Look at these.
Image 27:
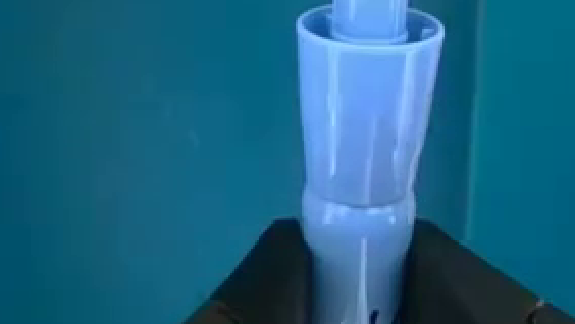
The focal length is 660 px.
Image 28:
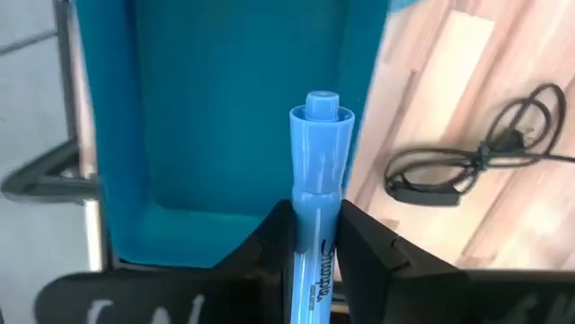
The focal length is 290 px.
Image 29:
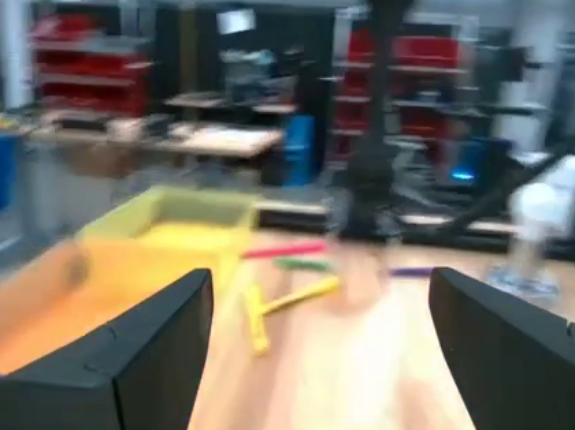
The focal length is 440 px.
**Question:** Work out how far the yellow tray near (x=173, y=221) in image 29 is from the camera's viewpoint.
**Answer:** 79.7 centimeters.

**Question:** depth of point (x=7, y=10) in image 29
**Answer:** 454.9 centimeters.

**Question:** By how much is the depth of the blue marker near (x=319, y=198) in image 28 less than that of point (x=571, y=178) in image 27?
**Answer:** 7.0 centimeters.

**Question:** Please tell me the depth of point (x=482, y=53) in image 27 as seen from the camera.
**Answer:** 19.6 centimeters.

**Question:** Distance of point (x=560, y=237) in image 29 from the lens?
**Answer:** 75.9 centimeters.

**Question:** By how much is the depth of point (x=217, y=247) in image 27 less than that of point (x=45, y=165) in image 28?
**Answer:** 5.8 centimeters.

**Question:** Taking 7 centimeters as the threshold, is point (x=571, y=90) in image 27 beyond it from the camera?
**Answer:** Yes.

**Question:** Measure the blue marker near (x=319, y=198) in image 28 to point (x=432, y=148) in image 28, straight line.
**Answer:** 24.2 centimeters.

